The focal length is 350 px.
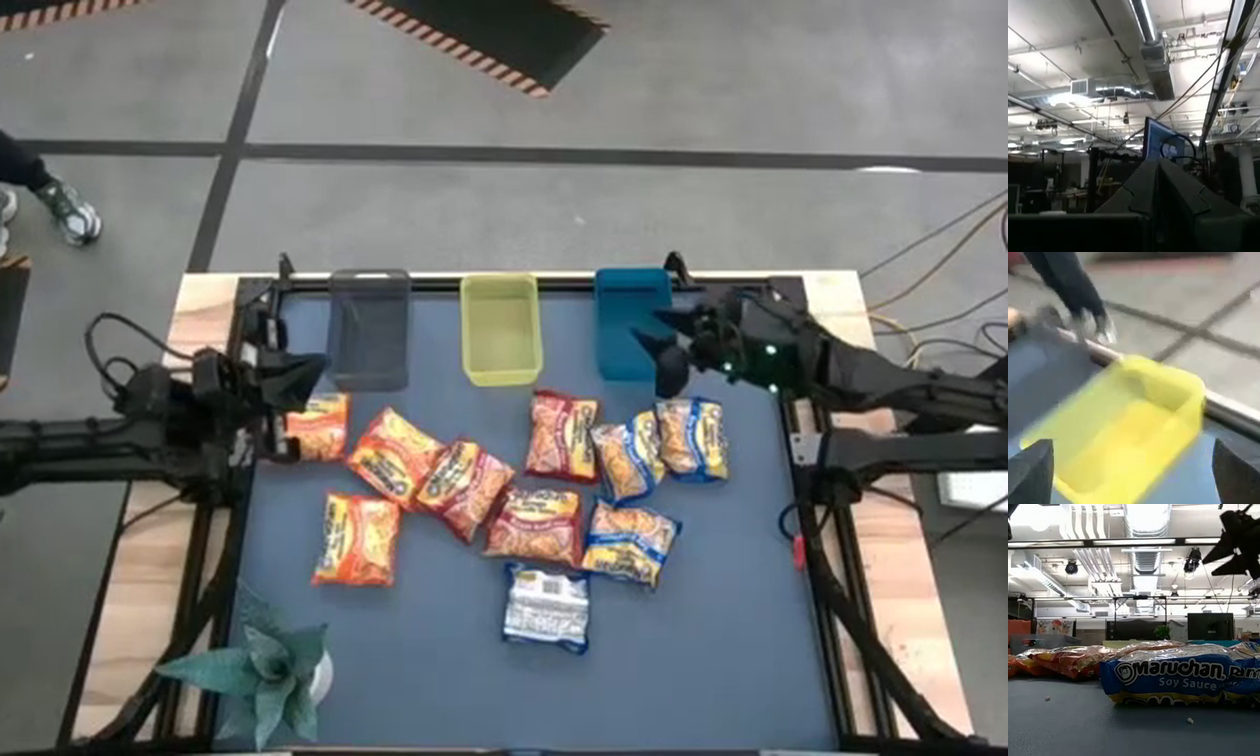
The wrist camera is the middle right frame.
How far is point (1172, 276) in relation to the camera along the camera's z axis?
2782 millimetres

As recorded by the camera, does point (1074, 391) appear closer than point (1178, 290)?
Yes

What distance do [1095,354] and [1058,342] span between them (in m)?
0.07

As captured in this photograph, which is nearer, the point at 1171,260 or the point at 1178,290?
the point at 1178,290

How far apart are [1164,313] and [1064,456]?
2033 mm

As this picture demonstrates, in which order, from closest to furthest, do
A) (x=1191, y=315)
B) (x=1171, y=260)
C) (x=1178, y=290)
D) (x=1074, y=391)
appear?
(x=1074, y=391)
(x=1191, y=315)
(x=1178, y=290)
(x=1171, y=260)

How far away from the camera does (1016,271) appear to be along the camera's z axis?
3897 millimetres

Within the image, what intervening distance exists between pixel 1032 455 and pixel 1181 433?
300 mm

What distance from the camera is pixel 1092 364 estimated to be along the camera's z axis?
0.58 m

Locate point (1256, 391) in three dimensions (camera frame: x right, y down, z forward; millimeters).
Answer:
(539, 60, 1622)

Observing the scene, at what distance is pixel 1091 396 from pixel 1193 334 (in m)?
1.73

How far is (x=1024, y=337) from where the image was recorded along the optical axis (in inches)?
23.79

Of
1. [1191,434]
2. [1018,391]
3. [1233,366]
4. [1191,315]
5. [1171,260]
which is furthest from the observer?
[1171,260]

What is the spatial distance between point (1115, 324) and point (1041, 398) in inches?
77.43

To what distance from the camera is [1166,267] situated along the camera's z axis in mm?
2937

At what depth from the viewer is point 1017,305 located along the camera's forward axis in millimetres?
3205

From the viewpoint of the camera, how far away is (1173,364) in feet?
6.26

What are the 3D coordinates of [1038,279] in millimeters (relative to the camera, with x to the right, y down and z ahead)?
(-945, -961, 3508)

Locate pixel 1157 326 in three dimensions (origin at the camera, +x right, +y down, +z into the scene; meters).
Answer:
(0.145, -0.315, 2.255)

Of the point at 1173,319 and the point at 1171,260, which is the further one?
the point at 1171,260

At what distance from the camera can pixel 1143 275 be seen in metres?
2.94

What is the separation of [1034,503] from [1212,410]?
0.36 metres

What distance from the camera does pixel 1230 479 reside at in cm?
9.7
